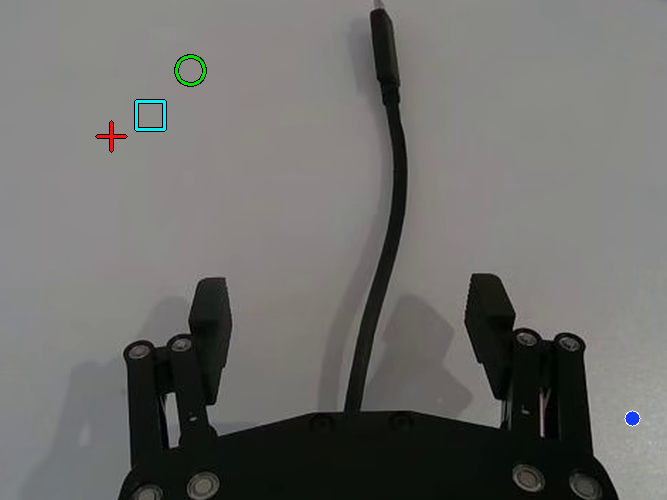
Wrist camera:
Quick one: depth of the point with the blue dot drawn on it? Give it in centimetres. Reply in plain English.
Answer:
The distance between the lens and the point with the blue dot drawn on it is 18.1 cm.
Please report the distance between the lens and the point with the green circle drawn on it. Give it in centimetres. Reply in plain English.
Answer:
The camera is separated from the point with the green circle drawn on it by 21.9 cm.
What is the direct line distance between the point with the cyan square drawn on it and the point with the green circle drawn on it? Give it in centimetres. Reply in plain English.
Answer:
From the point with the cyan square drawn on it to the point with the green circle drawn on it it is 2.5 cm.
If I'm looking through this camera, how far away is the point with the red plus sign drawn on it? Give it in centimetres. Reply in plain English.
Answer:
The point with the red plus sign drawn on it appears at a camera distance of 20.8 cm.
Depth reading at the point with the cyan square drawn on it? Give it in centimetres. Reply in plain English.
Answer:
The point with the cyan square drawn on it is at a depth of 21.2 cm.
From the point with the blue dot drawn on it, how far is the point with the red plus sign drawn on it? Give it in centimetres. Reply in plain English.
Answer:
The segment joining the point with the blue dot drawn on it and the point with the red plus sign drawn on it has a length of 20.7 cm.
